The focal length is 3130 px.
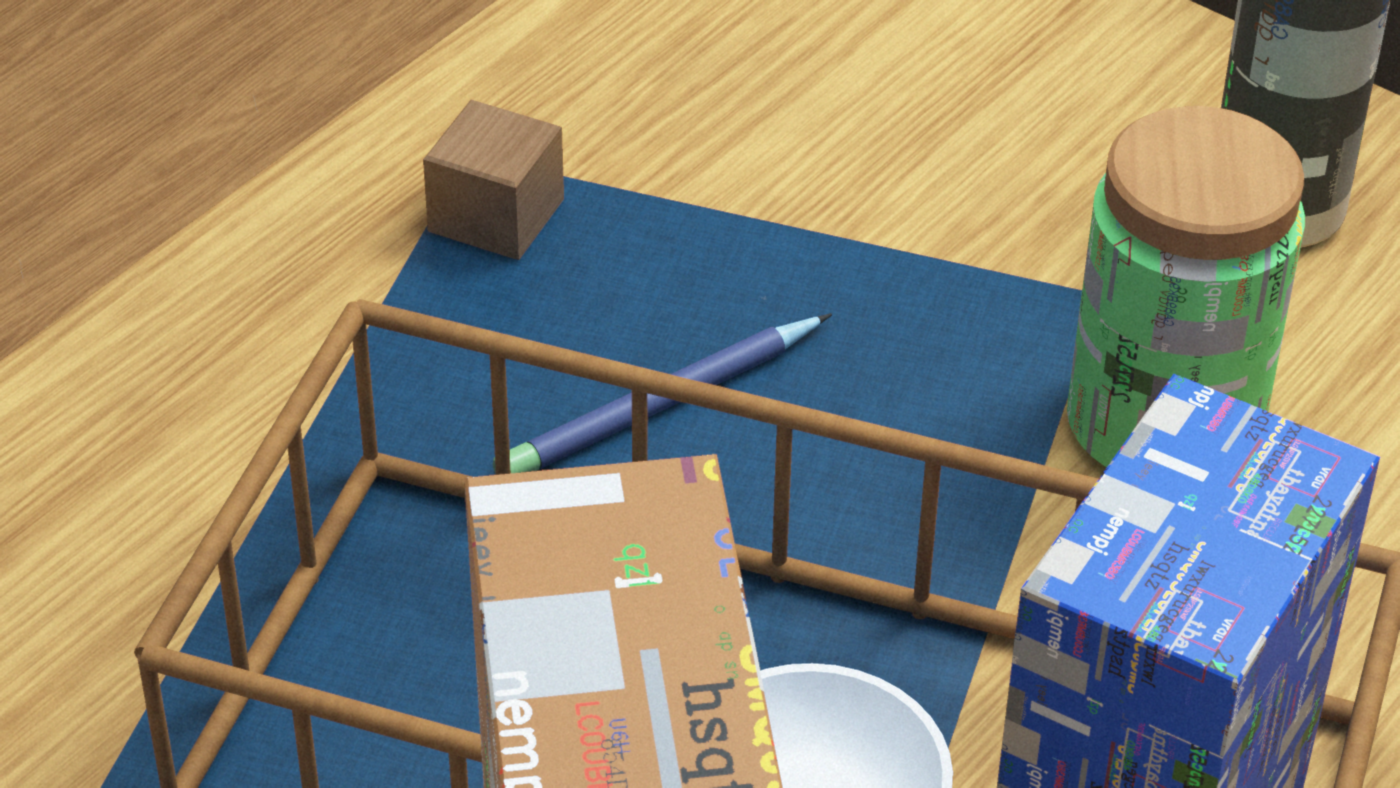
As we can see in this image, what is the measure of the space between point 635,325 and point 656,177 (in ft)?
0.276

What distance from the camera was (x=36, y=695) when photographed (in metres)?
1.022

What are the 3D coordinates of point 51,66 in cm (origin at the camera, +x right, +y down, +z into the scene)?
(-49.2, -24.8, 237.5)

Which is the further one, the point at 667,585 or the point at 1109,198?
the point at 1109,198

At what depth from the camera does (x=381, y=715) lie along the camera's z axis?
91.2 cm

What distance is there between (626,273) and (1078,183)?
0.182m

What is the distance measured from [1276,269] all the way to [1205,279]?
26 millimetres

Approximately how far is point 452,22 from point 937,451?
148.2cm

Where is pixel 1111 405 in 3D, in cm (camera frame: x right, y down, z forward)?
(14.1, 0.4, 107.2)

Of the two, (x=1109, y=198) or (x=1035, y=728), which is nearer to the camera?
(x=1035, y=728)

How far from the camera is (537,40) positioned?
1.269 m

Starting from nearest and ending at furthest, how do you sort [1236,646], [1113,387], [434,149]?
[1236,646] → [1113,387] → [434,149]

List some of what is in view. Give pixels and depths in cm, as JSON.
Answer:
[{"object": "pen", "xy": [621, 407], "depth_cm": 110.4}, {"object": "jar", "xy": [1184, 268], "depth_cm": 101.9}]

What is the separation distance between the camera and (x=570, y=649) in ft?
2.162

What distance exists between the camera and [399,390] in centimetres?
112.4

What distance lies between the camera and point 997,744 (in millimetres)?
1012

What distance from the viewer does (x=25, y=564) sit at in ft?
3.488

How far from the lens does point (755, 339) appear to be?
1.129m
